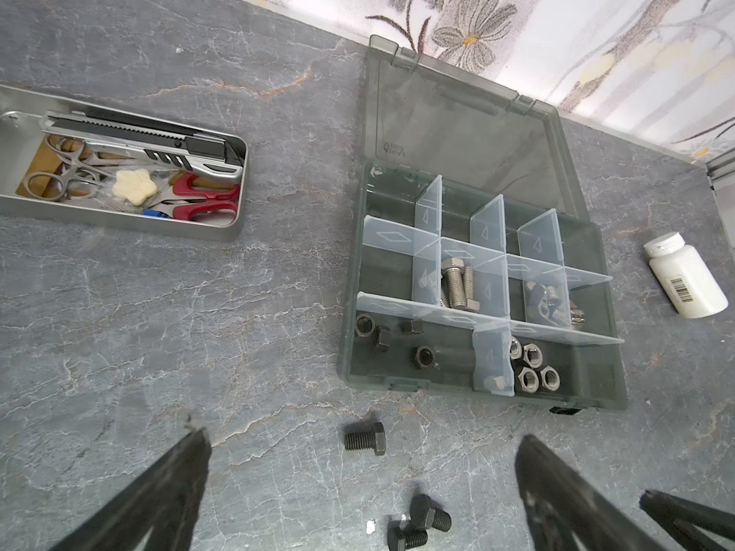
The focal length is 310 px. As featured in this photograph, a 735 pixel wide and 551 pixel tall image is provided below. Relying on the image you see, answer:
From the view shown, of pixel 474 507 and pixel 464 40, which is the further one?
pixel 464 40

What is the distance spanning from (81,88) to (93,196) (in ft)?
0.345

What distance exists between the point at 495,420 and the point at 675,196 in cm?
51.3

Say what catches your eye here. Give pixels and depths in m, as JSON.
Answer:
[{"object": "bottle", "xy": [686, 277], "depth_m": 0.418}, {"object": "star", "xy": [134, 186], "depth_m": 0.247}, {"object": "knife", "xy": [144, 140], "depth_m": 0.250}, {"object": "box", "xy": [588, 377], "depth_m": 0.347}, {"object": "table", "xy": [101, 334], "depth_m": 0.227}]

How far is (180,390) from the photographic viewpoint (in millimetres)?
235

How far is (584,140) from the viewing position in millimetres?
487

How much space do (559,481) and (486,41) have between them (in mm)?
525

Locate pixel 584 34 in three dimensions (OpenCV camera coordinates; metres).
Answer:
(0.298, -0.311, 0.428)

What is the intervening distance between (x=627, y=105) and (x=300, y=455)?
68.1 cm

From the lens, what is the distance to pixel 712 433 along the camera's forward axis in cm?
41.0

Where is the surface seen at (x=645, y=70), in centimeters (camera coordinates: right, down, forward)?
(41.1, -28.6, 46.4)

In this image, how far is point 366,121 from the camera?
1.112 ft

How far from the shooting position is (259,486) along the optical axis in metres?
0.236

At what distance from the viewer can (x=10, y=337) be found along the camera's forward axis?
21.0 centimetres

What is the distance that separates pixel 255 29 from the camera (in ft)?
1.122

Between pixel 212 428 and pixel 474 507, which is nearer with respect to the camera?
pixel 212 428

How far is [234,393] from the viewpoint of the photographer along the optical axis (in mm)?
246

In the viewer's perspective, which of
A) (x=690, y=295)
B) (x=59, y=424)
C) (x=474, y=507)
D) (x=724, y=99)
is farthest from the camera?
(x=724, y=99)
